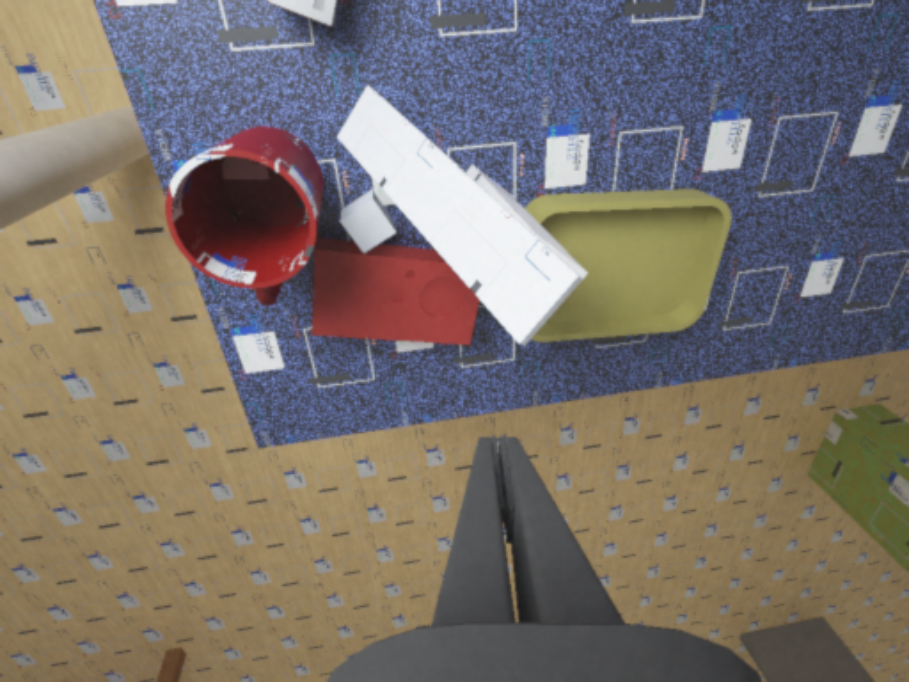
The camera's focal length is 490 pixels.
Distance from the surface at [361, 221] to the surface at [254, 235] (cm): 8.3 cm
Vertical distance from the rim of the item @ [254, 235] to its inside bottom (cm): 11.1 cm
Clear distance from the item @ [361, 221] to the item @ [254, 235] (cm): 1.8 cm
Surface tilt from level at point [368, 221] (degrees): 0 degrees
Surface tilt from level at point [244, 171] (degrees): 0 degrees
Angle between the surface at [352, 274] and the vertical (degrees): 90 degrees
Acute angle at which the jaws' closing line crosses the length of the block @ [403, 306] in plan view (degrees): 10 degrees
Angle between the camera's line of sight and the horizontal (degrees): 58 degrees
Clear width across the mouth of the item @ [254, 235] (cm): 7.9 cm
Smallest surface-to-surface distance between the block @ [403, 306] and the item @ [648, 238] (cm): 3.5 cm
